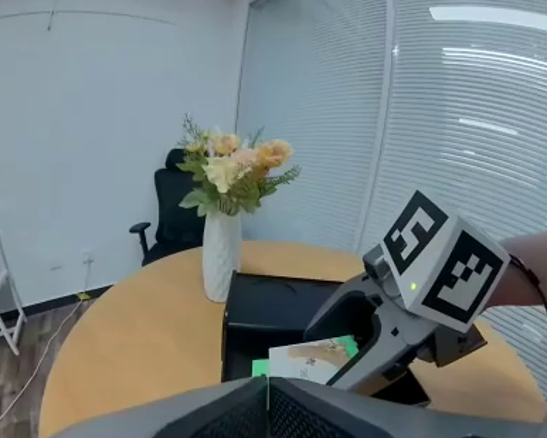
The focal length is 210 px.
I need to know which of the surface at column 277, row 318 and the surface at column 146, row 183 is farther from the camera. the surface at column 146, row 183
Compare the depth of the surface at column 286, row 372 and the surface at column 223, row 243; which is closer to the camera? the surface at column 286, row 372
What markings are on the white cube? Black and white square marker patterns
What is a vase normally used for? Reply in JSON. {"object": "vase", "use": "holding and displaying flowers"}
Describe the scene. A round wooden table stands in a room with white walls and blinds, holding a white vase of flowers and a black box. A hand-held gripper with a marker cube reaches into the box near a white and green item. A black office chair sits behind the table.
What depth does the camera see the black office chair @ column 166, row 210 at? A rough figure will do. Spell it out. one hundred fifty-four centimetres
